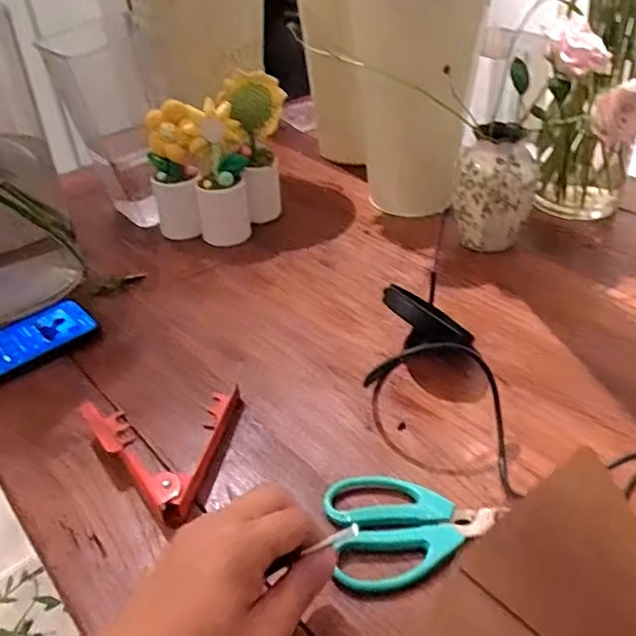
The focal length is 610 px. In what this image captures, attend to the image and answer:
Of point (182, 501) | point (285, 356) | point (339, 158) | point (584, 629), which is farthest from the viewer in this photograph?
point (339, 158)

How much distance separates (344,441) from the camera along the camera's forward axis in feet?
1.699

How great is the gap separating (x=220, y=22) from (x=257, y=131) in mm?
213

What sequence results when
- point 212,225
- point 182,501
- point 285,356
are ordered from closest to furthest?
point 182,501
point 285,356
point 212,225

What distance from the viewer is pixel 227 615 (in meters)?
0.305

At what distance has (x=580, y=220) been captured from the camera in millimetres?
849

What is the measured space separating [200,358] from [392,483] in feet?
0.782

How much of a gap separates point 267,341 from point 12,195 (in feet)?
0.995

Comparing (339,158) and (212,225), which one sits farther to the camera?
(339,158)

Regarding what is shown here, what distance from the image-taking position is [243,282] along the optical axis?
2.321ft

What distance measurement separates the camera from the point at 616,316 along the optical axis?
2.080 ft

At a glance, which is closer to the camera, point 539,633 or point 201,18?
point 539,633

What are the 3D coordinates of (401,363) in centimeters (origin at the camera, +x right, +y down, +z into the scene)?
(8.1, 4.4, 59.0)

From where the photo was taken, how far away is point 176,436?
53.2 centimetres

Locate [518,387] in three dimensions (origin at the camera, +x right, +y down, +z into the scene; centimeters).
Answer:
(18.6, 6.4, 56.3)

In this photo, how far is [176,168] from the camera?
80.5cm

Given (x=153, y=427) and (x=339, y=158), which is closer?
(x=153, y=427)

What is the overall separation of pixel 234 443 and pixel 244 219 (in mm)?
385

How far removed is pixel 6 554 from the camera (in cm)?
136.4

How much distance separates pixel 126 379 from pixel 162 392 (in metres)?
0.045

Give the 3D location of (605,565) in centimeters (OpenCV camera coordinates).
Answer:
(14.9, 12.8, 31.5)

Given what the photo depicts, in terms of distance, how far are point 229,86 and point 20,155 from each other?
0.262 meters

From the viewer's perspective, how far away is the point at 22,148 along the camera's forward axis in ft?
2.097
